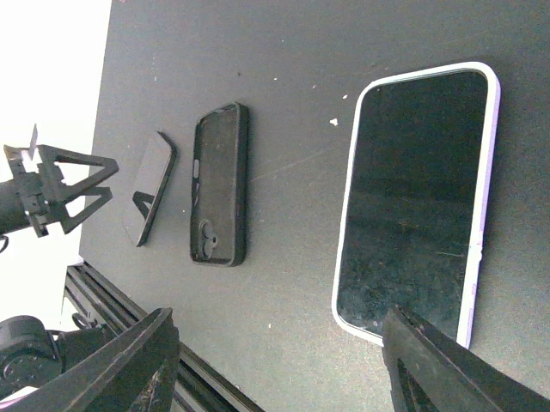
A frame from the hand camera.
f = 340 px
1. To line up the gripper with the phone, which way, right or left, should the gripper be moved in the camera's view?
Left.
2. If the robot shifts sideways to the camera's right, does it go away from or toward the phone?
Away from.
